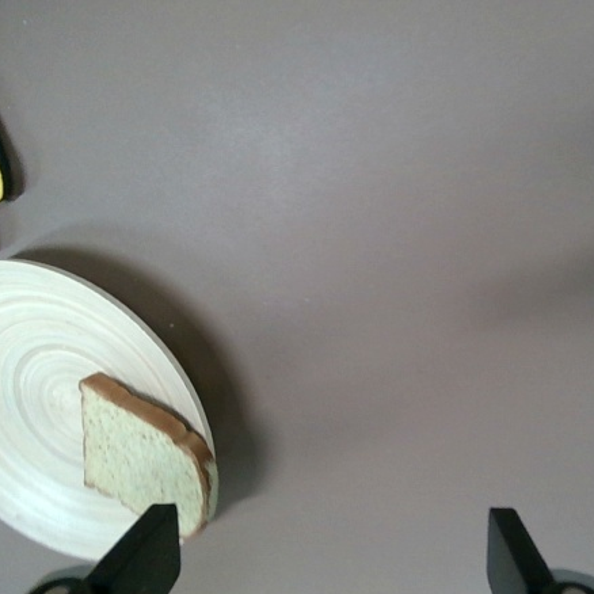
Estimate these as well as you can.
Question: Would a straight-line move of 6 inches from the gripper's fingertips be enough to reach the bread slice @ (147, 460)? Return JSON.
Answer: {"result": false}

Question: Should the plate @ (23, 328) be moved right or left so that it lands in the horizontal middle of the photo? Return JSON.
Answer: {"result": "right"}

Question: From the bread slice @ (147, 460), which vertical direction in the image leads to the plate @ (23, 328)? Say up or down. Return JSON.
Answer: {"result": "up"}

